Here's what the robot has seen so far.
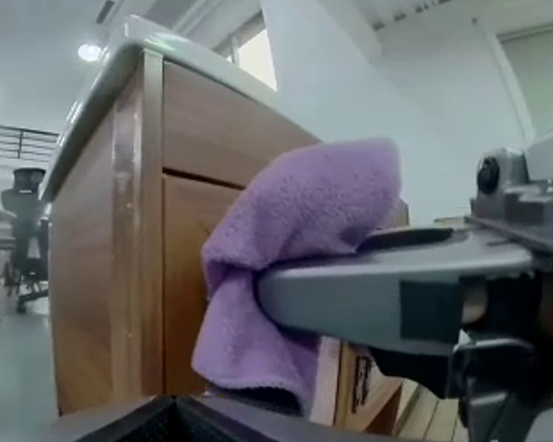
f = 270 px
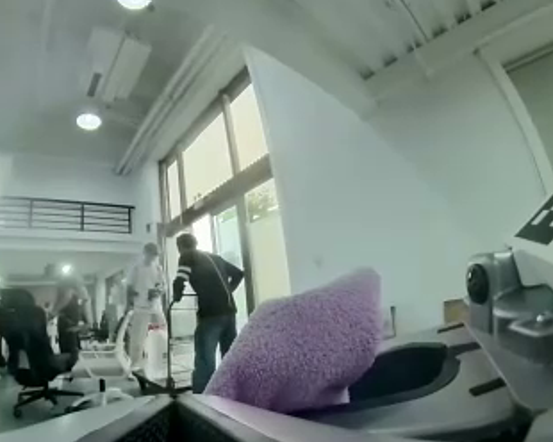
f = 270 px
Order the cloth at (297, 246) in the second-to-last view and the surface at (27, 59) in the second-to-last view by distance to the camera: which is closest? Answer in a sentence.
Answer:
It looks like the cloth at (297, 246) in the second-to-last view is nearer.
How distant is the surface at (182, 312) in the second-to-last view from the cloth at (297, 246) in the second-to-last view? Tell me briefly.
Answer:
About 2.7in, straight-line.
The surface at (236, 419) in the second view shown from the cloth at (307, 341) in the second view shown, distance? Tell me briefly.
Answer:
Roughly 1.6in in a straight line.
